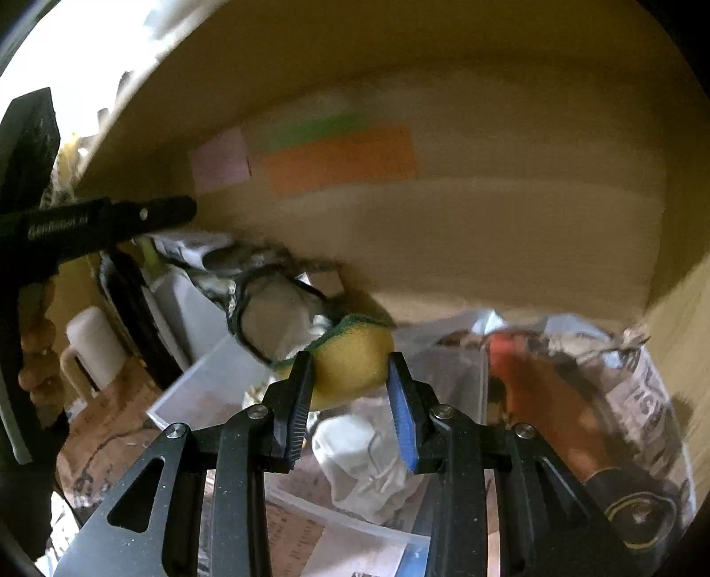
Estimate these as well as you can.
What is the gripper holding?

A yellow and green sponge.

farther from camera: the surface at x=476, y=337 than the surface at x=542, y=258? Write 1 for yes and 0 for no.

1

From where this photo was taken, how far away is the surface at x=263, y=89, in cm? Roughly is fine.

21

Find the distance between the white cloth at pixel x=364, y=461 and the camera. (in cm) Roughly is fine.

17

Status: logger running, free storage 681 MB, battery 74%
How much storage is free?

681 MB

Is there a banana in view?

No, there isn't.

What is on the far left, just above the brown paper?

It is a white mug with its handle on the left.

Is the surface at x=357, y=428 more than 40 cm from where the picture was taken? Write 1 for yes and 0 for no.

0

